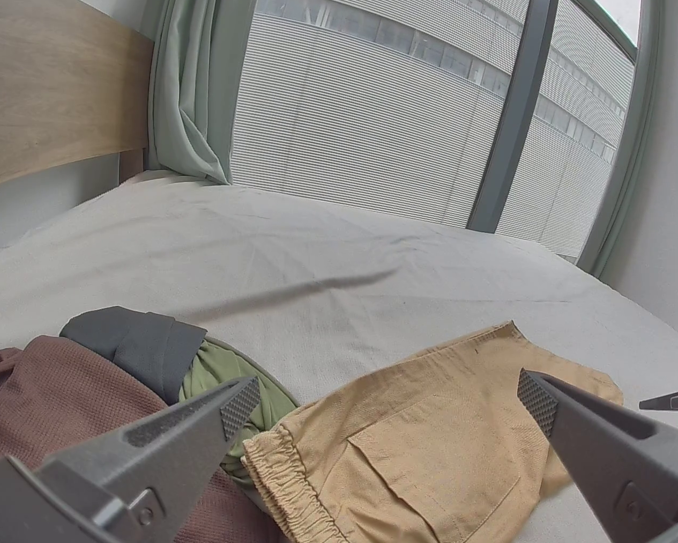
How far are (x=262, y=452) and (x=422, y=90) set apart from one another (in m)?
1.308

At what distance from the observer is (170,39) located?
0.646m

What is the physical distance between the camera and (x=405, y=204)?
1242 millimetres

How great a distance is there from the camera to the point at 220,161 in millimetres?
964

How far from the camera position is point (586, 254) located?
4.654 feet

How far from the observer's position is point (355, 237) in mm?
769

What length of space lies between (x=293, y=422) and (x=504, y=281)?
704 millimetres

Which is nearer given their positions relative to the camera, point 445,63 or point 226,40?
point 226,40

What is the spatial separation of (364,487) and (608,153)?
2.259 m

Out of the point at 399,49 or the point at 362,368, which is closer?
the point at 362,368

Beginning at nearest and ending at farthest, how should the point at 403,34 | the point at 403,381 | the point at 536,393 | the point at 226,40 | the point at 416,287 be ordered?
the point at 536,393
the point at 403,381
the point at 416,287
the point at 226,40
the point at 403,34

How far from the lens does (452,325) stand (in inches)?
17.85

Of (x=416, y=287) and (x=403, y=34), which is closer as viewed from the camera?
(x=416, y=287)

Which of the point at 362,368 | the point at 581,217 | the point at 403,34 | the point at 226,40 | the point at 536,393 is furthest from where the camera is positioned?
the point at 581,217

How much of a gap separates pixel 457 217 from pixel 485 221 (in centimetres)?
15.3

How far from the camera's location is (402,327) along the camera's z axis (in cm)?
42.6

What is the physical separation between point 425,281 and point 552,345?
11.72 inches

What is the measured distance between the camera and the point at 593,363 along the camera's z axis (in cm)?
38.6

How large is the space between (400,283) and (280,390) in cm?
36.2

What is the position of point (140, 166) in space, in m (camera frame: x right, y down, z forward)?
(-0.735, -0.355, 0.871)

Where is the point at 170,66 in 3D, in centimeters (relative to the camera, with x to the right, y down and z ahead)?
(-57.2, -63.0, 69.4)

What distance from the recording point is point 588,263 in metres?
1.418

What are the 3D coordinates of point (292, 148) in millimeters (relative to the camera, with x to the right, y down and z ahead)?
(-192, -477, 1037)
